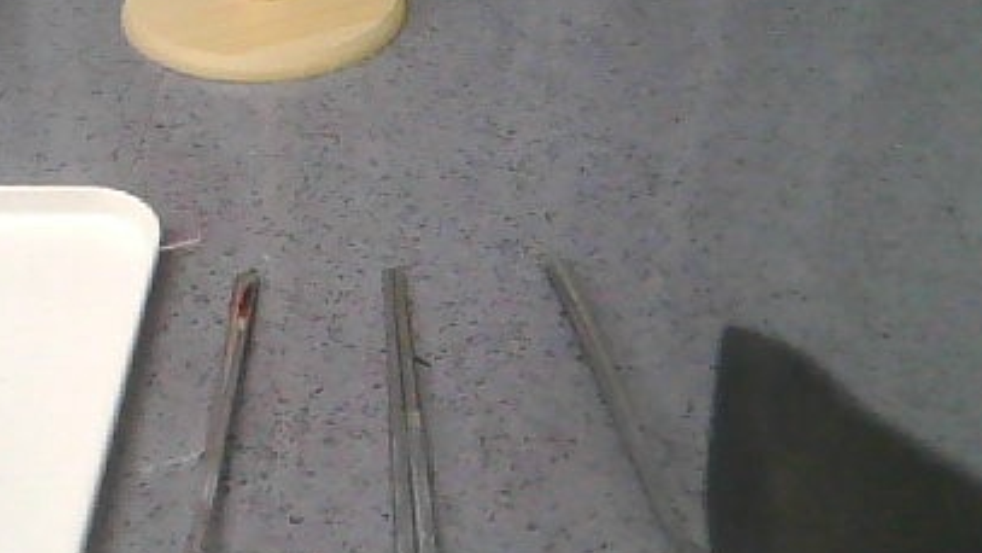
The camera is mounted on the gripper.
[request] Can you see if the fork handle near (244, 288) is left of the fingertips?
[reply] yes
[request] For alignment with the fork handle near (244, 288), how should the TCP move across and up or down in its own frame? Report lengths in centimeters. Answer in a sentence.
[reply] Aligning the claw with the fork handle near (244, 288) in the gripper frame takes 3.2 centimetres to the left and 14.0 centimetres down.
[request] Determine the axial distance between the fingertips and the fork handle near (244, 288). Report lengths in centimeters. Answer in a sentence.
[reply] The fingertips would draw level with the fork handle near (244, 288) after a forward move of 29.9 centimetres.
